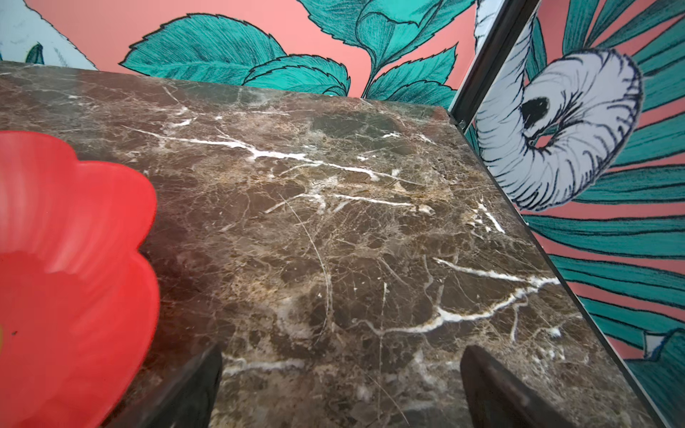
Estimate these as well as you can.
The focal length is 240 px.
### If I'm looking through this camera, how far away is pixel (477,24)?
(A) 8 in (B) 5 in (C) 3 in (D) 14 in
(D) 14 in

### Distance of pixel (84,227) relative to pixel (491,93)?
(A) 21 in (B) 31 in
(A) 21 in

### the camera and pixel (358,30) less than 9 in apart?
(A) No (B) Yes
(A) No

### Pixel (547,280) is how far from the camera?
(A) 9 in (B) 5 in
(A) 9 in

